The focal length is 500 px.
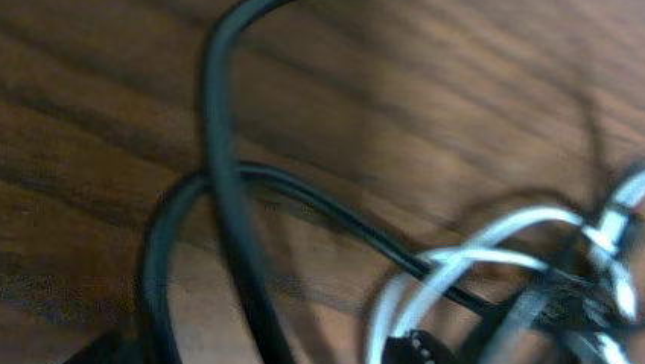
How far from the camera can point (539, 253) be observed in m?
0.165

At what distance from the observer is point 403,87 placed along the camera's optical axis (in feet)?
0.398

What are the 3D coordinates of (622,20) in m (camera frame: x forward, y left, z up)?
(0.163, -0.092, 0.050)

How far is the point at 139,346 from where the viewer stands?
0.098m

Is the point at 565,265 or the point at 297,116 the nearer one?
the point at 297,116

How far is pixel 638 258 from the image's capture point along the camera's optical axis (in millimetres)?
199

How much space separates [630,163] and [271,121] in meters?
0.141

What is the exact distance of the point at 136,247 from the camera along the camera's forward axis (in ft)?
0.307

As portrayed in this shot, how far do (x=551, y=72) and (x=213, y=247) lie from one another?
0.110 metres

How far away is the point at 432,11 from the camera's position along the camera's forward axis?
122 mm

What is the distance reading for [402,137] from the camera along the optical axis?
0.124 meters

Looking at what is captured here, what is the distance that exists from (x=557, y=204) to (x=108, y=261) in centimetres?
13.6

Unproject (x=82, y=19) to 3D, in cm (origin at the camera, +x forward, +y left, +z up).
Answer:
(8.1, 4.1, 2.8)

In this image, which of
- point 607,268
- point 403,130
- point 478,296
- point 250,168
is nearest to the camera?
point 250,168

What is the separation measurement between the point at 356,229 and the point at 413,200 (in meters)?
0.018

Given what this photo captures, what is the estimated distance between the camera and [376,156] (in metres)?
0.121

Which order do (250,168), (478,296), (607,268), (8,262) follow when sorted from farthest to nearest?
(607,268) > (478,296) > (250,168) > (8,262)

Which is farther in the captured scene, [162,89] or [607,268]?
[607,268]

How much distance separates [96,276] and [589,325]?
149 millimetres

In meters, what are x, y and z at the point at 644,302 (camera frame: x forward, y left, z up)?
(0.209, -0.127, -0.048)

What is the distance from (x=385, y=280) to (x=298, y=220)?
0.033 metres

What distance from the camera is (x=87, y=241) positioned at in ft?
0.289
